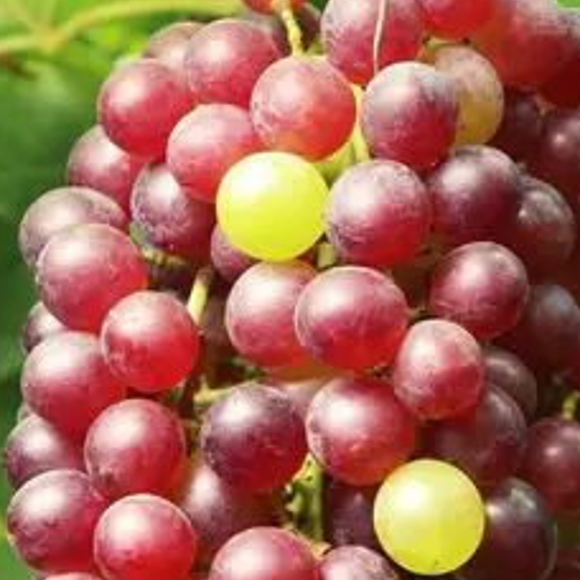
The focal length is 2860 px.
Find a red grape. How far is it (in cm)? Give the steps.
Pixel: (352, 319)
Endpoints: (296, 316), (408, 319)
Apparent span = √((408 - 296)² + (319 - 316)²) = 112 px
Real span ≈ 2.0 cm
Distance = focal length × real span / apparent span = 2860 × 2.0 / 112 = 51.1 cm
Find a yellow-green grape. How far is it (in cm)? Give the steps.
Pixel: (428, 517)
Endpoints: (413, 461), (443, 573)
Apparent span = √((443 - 413)² + (573 - 461)²) = 116 px
Real span ≈ 2.0 cm
Distance = focal length × real span / apparent span = 2860 × 2.0 / 116 = 49.3 cm
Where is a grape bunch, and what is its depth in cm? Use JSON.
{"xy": [349, 398], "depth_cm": 50.6}
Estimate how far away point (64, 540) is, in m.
0.519
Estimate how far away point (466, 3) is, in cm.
52.7
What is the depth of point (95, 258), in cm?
52.7
